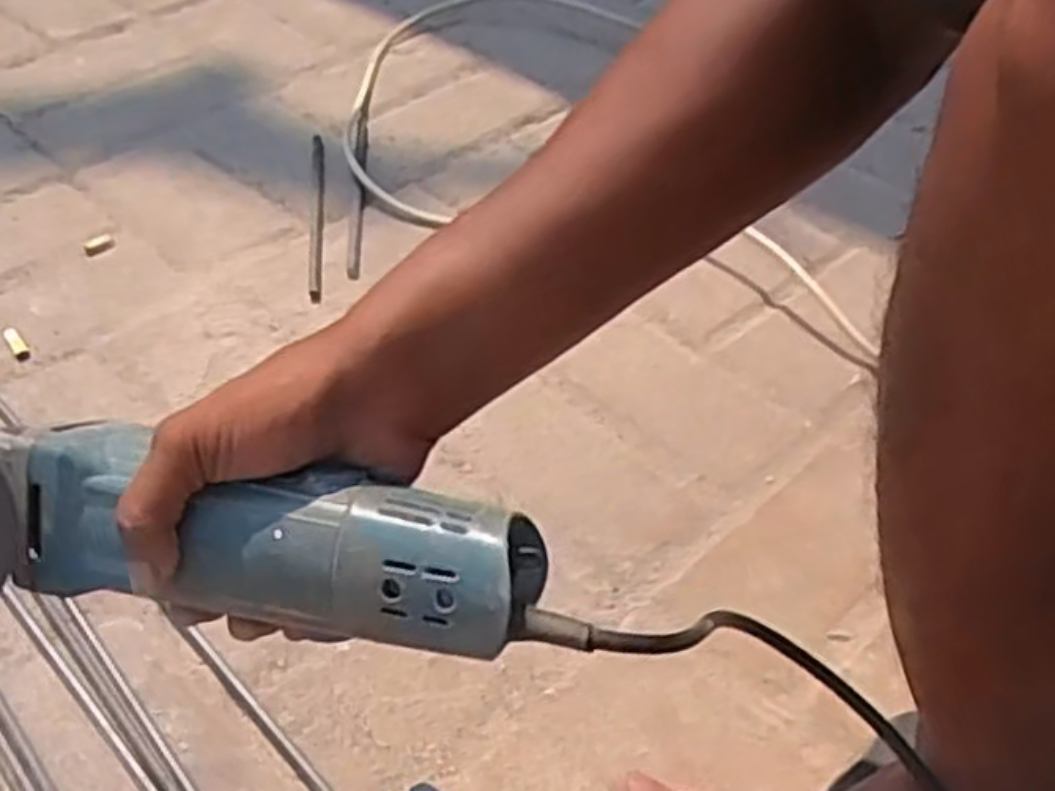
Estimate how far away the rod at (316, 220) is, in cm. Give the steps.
Edge pixels: (319, 134), (315, 303)
Real size ~ 14.3 cm
Size in the image = sqrt((319 - 315)**2 + (303 - 134)**2) = 169 px
Focal length ~ 1020 px
Depth = focal length * real size / size in the image = 1020 * 14.3 / 169 = 86.3 cm
